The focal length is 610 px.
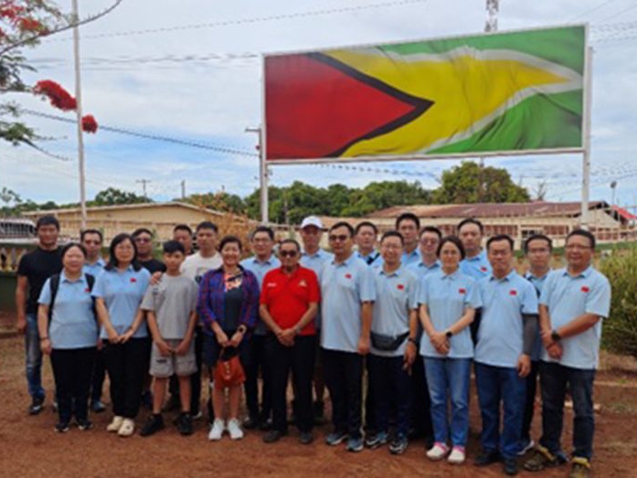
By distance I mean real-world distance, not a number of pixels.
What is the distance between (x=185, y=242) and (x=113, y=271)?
2.68 ft

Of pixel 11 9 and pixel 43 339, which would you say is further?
pixel 11 9

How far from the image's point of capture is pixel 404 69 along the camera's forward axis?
8.05 m

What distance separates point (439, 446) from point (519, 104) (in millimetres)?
4857

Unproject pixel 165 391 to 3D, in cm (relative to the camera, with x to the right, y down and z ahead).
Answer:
(-129, 129, 515)

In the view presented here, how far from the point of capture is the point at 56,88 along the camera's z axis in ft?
29.3

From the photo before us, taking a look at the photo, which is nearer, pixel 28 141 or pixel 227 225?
pixel 28 141

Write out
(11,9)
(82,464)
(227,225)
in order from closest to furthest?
(82,464) < (11,9) < (227,225)

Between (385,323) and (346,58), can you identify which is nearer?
(385,323)

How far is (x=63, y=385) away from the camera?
4.92 meters

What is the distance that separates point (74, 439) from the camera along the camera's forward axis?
15.7 feet

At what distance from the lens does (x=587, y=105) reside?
722 cm

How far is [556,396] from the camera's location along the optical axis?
402 cm

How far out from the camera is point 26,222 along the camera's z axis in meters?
13.4

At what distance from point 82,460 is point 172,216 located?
30.4m

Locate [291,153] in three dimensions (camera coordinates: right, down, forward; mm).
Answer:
(-376, -1223, 8616)

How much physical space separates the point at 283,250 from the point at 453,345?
1.40 meters

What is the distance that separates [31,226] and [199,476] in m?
11.1

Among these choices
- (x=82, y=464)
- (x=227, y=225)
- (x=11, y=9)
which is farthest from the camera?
(x=227, y=225)

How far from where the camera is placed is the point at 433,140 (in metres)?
8.02

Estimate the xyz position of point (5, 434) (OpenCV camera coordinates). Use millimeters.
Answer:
(-2547, 1590, 4955)

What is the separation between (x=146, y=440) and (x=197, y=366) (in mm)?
679

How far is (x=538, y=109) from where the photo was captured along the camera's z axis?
7.48 meters
